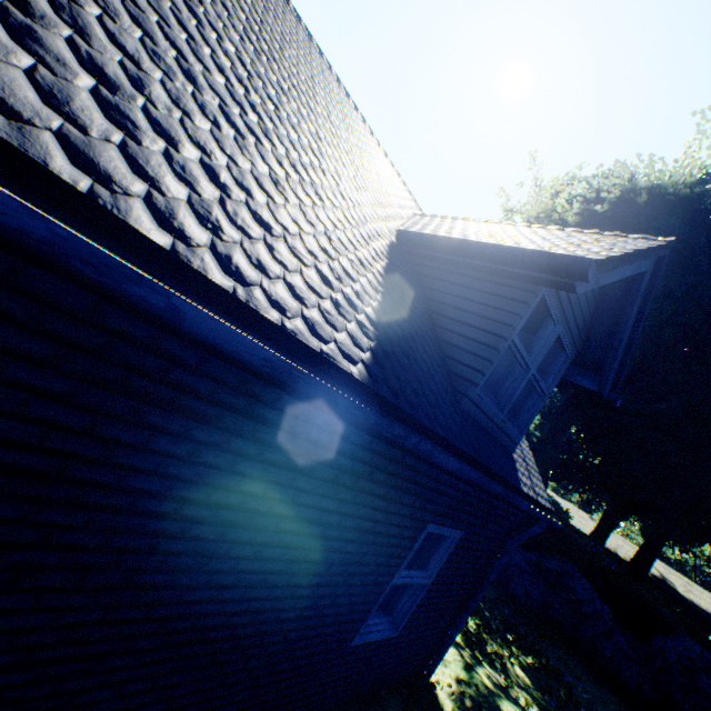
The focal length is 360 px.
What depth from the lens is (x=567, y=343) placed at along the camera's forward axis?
5.06 metres

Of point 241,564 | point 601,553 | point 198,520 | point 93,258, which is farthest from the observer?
point 601,553

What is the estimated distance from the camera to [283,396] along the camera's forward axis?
7.14ft

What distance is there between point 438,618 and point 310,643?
289 centimetres

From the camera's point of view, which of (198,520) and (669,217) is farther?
(669,217)

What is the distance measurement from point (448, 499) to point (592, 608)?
46.6 ft

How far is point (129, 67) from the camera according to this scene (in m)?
1.57

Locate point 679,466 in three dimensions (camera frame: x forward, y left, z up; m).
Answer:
(30.59, -27.87, -9.51)

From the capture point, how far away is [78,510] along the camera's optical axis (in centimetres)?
170

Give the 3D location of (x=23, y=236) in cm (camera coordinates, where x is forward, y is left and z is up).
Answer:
(95, 88, 32)

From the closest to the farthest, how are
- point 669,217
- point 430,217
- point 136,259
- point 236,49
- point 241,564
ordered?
point 136,259, point 241,564, point 236,49, point 430,217, point 669,217

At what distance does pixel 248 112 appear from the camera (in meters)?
2.46

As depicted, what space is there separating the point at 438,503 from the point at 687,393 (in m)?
38.3

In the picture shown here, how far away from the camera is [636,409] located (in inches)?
1133

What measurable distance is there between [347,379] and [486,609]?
39.5 ft

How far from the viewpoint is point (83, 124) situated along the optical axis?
4.00 ft

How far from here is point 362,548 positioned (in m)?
3.37

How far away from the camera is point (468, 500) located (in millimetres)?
4473

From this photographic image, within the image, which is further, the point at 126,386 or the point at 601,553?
the point at 601,553

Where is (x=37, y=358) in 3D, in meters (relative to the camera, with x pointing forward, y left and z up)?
(1.40, 1.25, -0.01)

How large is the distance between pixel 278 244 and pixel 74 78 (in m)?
1.00

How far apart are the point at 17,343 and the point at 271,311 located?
3.14 feet

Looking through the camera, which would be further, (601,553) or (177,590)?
(601,553)
